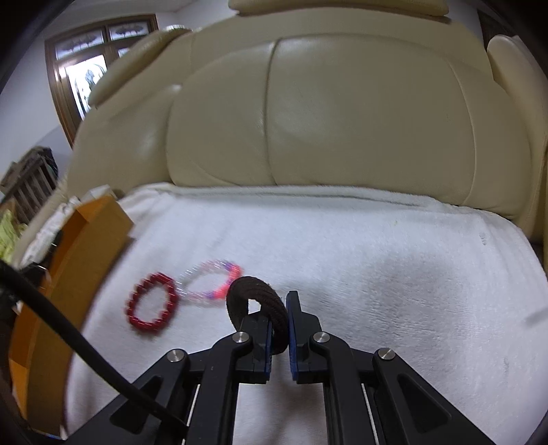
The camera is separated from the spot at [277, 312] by 4 inches.
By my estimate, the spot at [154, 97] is 14 inches from the camera.
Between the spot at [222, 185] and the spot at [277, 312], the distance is 10 inches.
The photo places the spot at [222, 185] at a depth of 12 inches.
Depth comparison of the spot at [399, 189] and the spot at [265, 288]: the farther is the spot at [399, 189].
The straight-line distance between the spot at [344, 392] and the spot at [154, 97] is 24 inches.
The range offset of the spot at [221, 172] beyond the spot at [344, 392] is 9 inches.
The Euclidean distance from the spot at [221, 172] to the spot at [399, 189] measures 9 inches.
